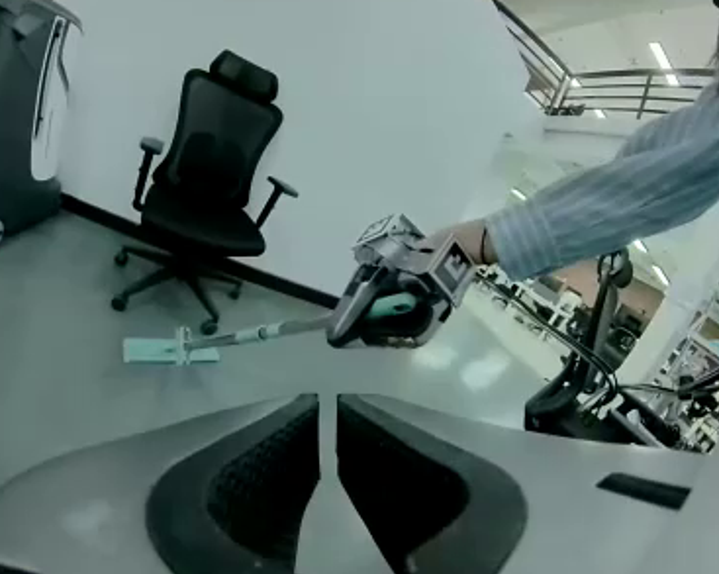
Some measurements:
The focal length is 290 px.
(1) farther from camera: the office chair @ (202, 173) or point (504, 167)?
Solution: point (504, 167)
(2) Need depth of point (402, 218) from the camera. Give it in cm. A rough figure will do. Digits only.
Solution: 40
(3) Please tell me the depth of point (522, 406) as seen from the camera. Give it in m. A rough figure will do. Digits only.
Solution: 2.23
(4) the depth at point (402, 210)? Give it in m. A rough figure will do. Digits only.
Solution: 1.87
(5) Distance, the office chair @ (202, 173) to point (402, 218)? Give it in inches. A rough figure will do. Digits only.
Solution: 50
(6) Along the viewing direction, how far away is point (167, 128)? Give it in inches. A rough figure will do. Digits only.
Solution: 49
